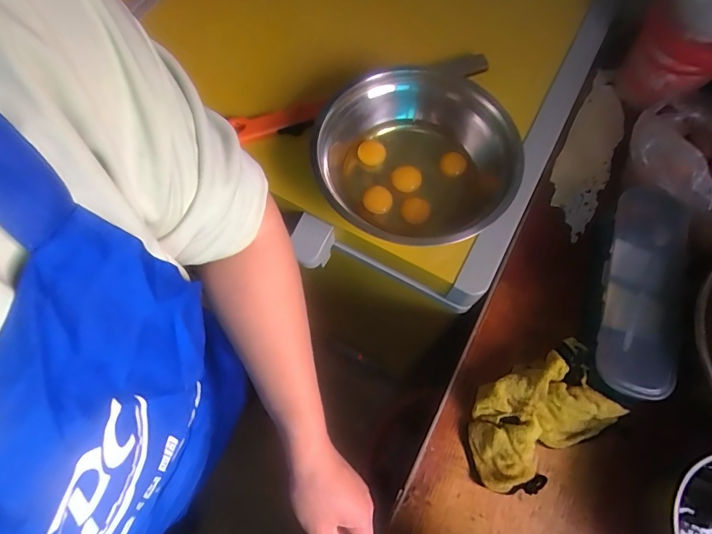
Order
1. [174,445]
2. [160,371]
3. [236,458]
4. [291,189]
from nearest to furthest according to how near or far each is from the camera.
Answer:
[160,371] < [174,445] < [291,189] < [236,458]

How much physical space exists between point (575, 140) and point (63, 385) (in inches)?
27.35

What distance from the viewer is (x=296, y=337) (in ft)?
1.271

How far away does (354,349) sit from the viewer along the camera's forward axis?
3.956 feet

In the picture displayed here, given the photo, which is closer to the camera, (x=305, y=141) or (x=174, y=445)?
(x=174, y=445)

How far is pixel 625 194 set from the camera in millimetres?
573

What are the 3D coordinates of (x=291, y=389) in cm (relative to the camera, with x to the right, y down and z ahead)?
(-5.4, 10.4, 38.7)

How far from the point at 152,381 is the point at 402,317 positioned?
0.689 metres

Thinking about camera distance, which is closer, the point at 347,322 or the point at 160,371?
the point at 160,371

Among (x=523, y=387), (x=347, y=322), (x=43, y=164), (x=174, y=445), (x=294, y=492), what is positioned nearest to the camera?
(x=43, y=164)

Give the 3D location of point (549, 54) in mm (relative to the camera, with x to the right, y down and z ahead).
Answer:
(373, -409, 871)

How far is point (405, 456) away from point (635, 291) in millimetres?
686

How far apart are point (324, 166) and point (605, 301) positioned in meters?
0.359

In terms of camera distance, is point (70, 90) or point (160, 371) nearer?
point (70, 90)

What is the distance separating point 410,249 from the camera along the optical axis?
54.4 cm

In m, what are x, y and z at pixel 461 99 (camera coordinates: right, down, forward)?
(0.134, -0.212, 0.574)

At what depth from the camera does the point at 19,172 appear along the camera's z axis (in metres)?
0.180

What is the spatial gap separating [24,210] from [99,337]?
67 mm

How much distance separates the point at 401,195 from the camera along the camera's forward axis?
1.873ft

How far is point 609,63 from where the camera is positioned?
691 mm

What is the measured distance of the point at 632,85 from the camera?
66.2cm

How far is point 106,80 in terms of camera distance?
0.682 feet

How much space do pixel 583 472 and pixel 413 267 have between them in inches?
12.01
